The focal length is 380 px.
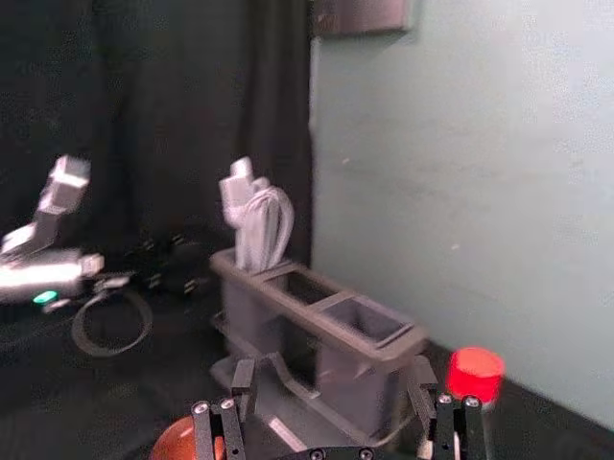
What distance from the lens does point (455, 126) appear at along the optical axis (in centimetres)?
76.0

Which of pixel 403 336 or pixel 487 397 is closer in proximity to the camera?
pixel 487 397

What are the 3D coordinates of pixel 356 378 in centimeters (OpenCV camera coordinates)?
(3.9, 11.5, 29.5)

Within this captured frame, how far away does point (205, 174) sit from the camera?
957mm

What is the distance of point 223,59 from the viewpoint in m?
0.877

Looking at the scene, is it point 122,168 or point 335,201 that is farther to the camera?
point 335,201

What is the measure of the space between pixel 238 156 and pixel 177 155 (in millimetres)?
153

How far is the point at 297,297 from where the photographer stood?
1.248 ft

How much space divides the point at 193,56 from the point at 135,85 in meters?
0.143

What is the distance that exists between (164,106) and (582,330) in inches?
37.70

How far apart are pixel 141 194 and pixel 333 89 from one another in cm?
53.5

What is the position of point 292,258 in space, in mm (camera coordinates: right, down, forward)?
(-42, 80, 1110)

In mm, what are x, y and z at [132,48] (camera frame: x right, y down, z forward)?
(-358, -377, 772)

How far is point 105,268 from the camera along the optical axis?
46.4 centimetres

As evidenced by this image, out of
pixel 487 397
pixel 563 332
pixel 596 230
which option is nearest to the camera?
pixel 487 397

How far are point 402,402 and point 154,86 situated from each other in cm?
80.0

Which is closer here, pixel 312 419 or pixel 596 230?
pixel 312 419

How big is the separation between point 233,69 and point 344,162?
13.92 inches

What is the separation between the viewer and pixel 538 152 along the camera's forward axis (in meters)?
0.667

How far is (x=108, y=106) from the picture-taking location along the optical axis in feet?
2.552

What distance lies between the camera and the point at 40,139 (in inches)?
28.69

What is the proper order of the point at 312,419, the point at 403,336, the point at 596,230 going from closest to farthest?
the point at 403,336 → the point at 312,419 → the point at 596,230

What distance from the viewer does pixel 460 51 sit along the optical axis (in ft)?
2.364
